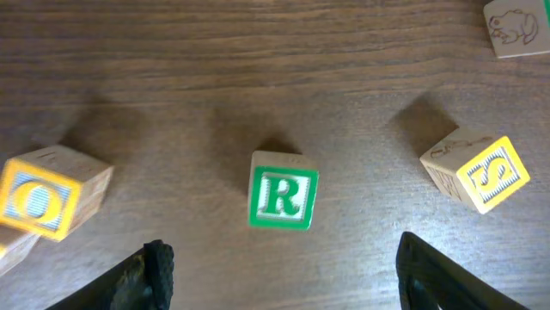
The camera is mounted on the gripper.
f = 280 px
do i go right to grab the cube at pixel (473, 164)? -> Yes.
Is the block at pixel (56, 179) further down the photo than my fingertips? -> No.
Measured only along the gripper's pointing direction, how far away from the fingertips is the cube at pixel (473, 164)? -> ~0.052 meters.
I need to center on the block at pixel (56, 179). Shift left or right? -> Left.
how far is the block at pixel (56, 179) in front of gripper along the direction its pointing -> ~0.033 meters.
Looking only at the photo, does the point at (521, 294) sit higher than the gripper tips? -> No.
